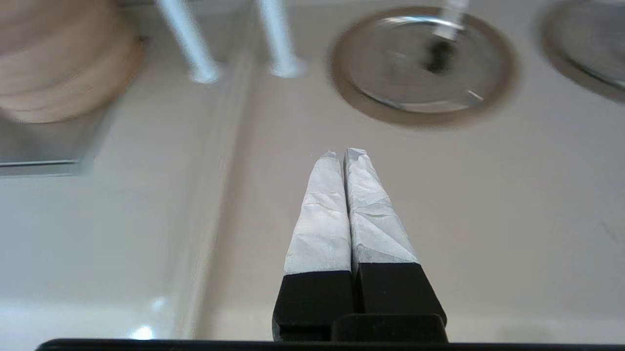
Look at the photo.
Point (451, 106) closer than point (489, 205)? (yes/no)
Answer:
No
depth of point (241, 323)
Answer:
Maybe 33.5 cm.
distance camera point (512, 201)
Answer:
Maybe 38.0 cm.
